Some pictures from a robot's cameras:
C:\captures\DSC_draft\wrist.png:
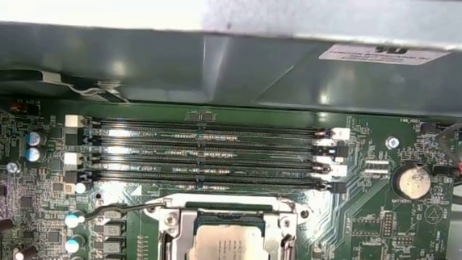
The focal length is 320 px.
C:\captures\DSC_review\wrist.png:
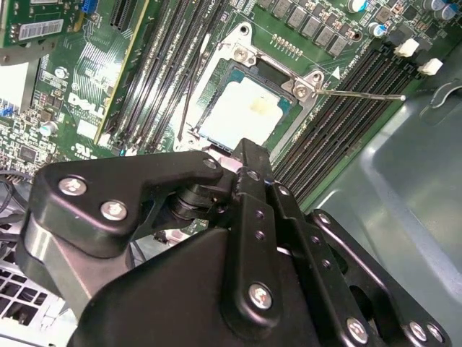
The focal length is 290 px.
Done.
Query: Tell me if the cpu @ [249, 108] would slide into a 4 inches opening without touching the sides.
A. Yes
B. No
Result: A. Yes
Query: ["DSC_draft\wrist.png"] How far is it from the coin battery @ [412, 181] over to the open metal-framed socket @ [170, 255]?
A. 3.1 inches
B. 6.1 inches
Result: B. 6.1 inches
